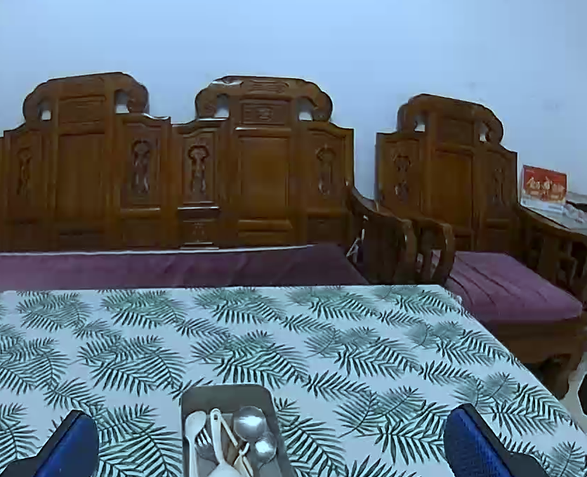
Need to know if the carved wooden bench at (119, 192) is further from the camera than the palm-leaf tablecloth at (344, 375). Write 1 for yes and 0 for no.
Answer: 1
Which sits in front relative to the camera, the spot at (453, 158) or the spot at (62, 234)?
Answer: The spot at (62, 234)
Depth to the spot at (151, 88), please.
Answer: 1.56 metres
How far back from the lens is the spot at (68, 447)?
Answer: 0.09 metres
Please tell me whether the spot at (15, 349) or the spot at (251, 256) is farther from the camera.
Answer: The spot at (251, 256)
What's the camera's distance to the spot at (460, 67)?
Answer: 1.72 metres
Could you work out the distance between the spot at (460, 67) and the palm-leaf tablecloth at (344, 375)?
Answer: 1.57 metres
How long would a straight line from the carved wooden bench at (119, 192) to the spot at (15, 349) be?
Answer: 0.96 metres
